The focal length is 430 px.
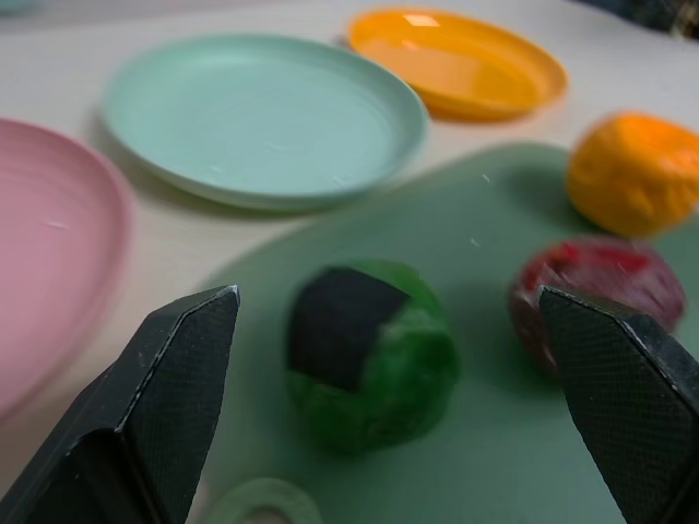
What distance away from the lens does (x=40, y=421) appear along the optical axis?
0.138 meters

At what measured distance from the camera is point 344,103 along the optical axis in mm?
317

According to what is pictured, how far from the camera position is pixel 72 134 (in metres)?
0.247

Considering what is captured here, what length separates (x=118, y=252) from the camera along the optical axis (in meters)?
0.182

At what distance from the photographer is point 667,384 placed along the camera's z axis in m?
0.062

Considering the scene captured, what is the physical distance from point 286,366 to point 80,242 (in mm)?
122

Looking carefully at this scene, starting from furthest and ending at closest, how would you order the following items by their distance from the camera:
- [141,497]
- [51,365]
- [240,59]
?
1. [240,59]
2. [51,365]
3. [141,497]

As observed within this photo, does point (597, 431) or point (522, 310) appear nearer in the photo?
point (597, 431)

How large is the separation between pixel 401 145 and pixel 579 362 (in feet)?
0.712

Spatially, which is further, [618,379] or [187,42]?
[187,42]

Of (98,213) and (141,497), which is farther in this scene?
(98,213)

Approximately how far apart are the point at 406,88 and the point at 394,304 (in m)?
0.230

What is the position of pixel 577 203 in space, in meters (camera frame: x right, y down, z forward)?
(0.130, -0.034, 0.244)

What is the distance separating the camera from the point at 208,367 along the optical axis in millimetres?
82

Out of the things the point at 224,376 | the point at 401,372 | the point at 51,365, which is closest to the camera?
the point at 224,376

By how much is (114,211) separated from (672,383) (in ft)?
0.686

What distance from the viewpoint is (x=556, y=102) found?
1.232 feet

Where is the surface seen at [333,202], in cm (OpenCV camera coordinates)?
(-0.9, -3.3, 23.5)

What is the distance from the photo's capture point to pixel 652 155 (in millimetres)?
213

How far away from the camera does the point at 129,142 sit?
22.4cm

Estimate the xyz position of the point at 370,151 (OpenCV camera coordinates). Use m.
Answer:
(0.014, -0.073, 0.279)

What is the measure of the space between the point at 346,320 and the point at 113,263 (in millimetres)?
115

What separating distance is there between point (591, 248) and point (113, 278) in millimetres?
188
